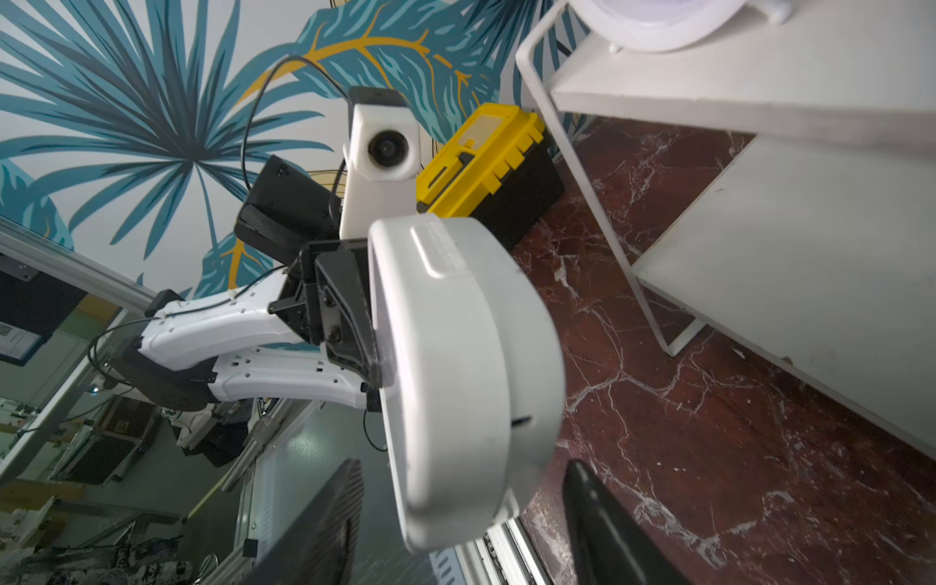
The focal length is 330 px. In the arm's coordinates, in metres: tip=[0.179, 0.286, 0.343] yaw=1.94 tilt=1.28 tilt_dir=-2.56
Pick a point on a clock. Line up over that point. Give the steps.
Clock: pixel (466, 374)
Spot straight below the gripper: (673, 572)
Offset right in the picture ≈ 0.023 m, ignoring height (the point only appears left of the landing spot because of the viewpoint)
Offset up in the picture ≈ 0.008 m
Picture right, in the arm's axes = (cos(yaw), sin(yaw)) = (cos(1.94), sin(1.94)) = (-0.361, 0.933)
Picture up, in the arm's axes = (-sin(yaw), cos(yaw)) = (-0.933, -0.361)
Move = offset right × picture right + offset up × picture up = 0.023 × (-0.361, 0.933) + 0.008 × (-0.933, -0.361) = (-0.016, 0.019) m
Goal = tip + move = (0.179, 0.286) + (-0.016, 0.019) = (0.163, 0.305) m
Distance to move = √((-0.016)² + 0.019²) = 0.025 m
Lined up to begin with (within 0.02 m)? 0.025 ≥ 0.02, so no
